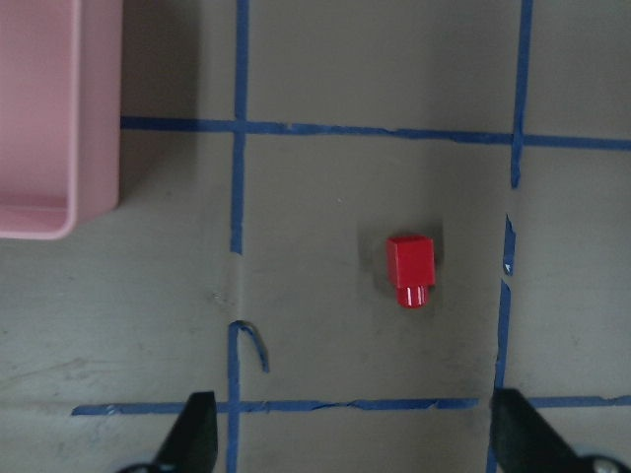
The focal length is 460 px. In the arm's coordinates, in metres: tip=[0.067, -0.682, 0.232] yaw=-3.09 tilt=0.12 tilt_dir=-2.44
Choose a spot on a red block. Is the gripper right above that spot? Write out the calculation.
Red block: pixel (410, 253)
Where the gripper would land: (306, 294)
Error right in the image ≈ 0.081 m
Error up in the image ≈ 0.035 m
Image right, in the arm's axes = (cos(yaw), sin(yaw)) = (cos(-3.09), sin(-3.09)) = (-0.999, -0.052)
Image up, in the arm's axes = (-sin(yaw), cos(yaw)) = (0.052, -0.999)
Move = error right * image right + error up * image up = 0.081 * (-0.999, -0.052) + 0.035 * (0.052, -0.999) = (-0.079, -0.039) m
New position = tip + move = (0.067, -0.682) + (-0.079, -0.039) = (-0.012, -0.721) m
Distance to move = sqrt((-0.079)^2 + (-0.039)^2) = 0.088 m
Lined up (within 0.02 m)? 0.088 >= 0.02, so no
